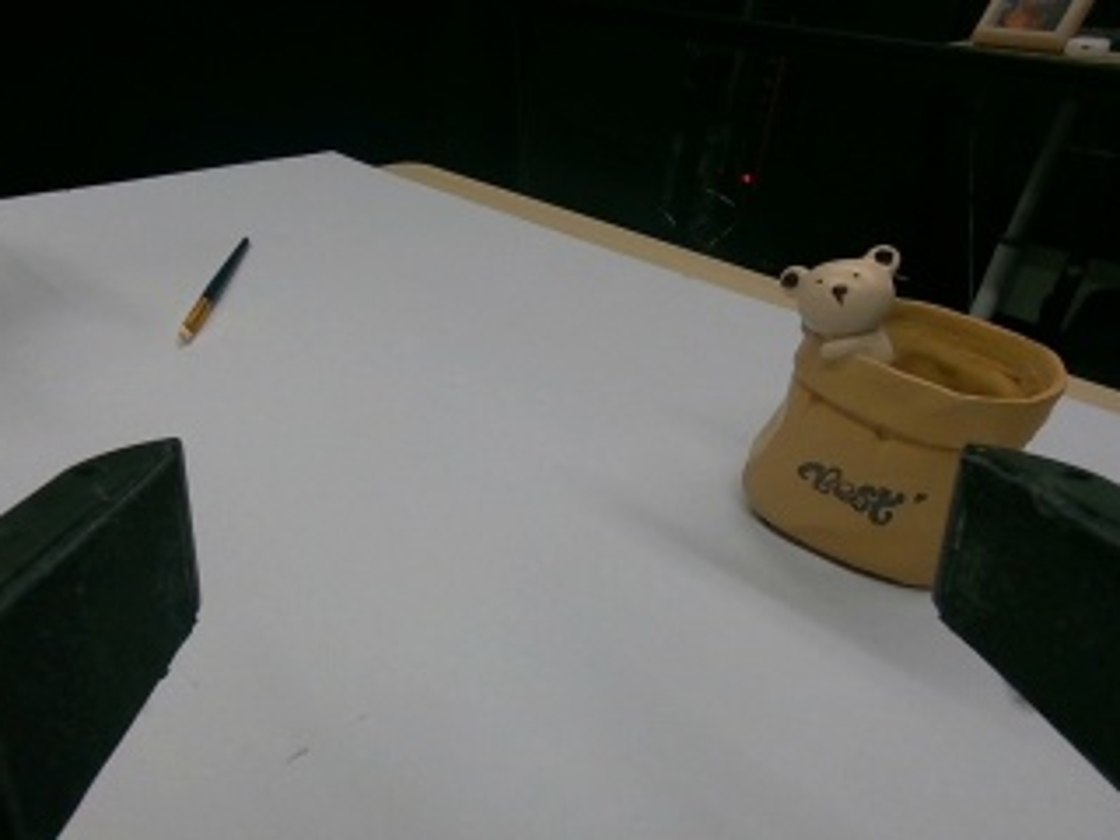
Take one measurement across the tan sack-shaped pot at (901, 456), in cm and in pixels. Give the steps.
Real span ≈ 9.8 cm
Opposite edges: (788, 538), (937, 310)
Span in pixels = √((937 - 788)² + (538 - 310)²) = 272 px
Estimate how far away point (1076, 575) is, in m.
0.067
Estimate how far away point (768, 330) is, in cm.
43.2
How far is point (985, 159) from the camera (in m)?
1.528
